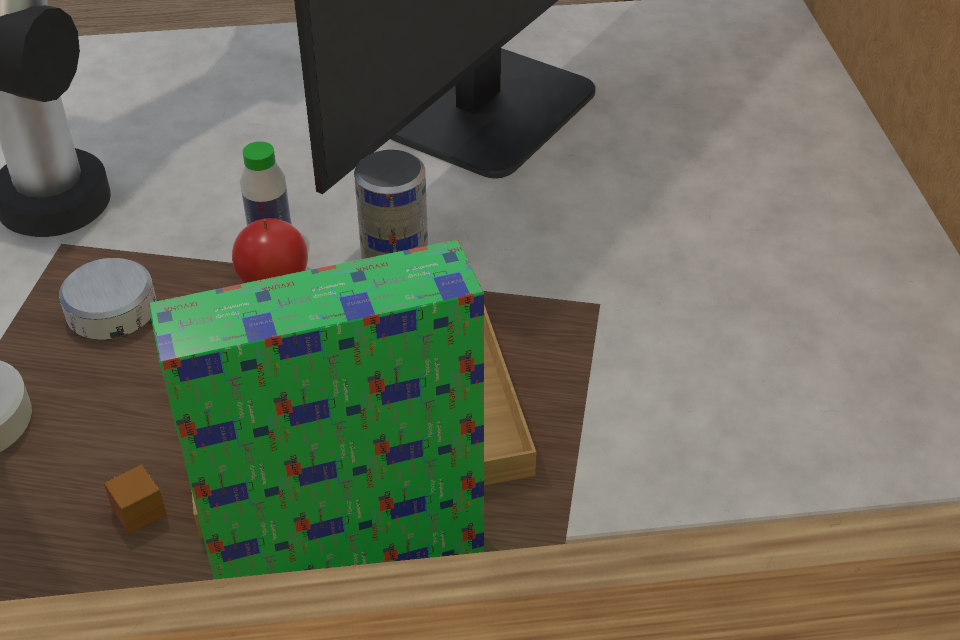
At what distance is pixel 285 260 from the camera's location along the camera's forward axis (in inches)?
46.54

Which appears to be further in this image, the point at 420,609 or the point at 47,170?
the point at 47,170

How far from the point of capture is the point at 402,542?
0.932 meters

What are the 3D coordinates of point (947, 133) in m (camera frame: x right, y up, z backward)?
(0.469, 0.187, -1.265)

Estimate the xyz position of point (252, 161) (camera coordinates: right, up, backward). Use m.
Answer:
(-0.216, 0.150, -1.197)

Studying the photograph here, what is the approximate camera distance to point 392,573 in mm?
442

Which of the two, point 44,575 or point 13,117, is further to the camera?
point 13,117

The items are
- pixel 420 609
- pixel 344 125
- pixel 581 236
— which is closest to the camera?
pixel 420 609

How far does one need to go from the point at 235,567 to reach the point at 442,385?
0.679ft

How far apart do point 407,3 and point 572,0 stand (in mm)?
2105

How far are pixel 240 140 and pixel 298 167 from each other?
86 mm

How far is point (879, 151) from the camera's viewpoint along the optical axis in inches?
54.72

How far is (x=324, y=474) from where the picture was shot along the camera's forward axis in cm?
85.5

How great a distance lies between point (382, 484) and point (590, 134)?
65.2 centimetres

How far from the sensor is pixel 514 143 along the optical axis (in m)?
1.385

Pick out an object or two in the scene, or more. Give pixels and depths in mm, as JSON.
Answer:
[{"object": "cube", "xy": [135, 499], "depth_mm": 997}, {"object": "can", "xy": [107, 298], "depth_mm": 1165}]

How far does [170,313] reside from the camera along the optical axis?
77.3cm

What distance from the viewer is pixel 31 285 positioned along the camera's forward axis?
1231 mm
